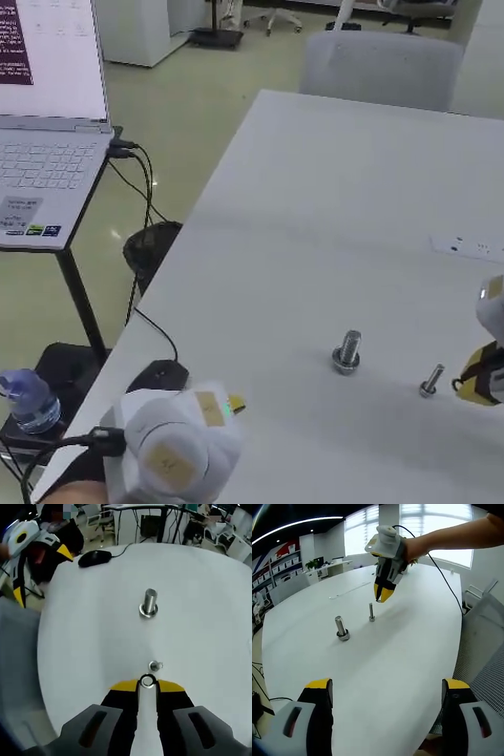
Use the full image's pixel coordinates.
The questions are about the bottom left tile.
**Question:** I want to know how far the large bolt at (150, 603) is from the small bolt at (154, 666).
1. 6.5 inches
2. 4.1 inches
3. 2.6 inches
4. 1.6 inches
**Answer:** 2. 4.1 inches

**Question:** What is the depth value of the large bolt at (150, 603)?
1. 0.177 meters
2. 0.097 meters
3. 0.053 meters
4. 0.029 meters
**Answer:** 1. 0.177 meters

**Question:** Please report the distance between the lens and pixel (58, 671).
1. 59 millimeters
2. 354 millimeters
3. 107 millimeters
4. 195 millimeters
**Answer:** 4. 195 millimeters

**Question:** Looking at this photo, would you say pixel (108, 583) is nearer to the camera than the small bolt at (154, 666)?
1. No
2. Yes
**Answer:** 1. No

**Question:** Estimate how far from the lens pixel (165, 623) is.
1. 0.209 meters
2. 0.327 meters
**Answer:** 1. 0.209 meters

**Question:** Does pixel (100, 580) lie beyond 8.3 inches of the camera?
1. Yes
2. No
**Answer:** 1. Yes

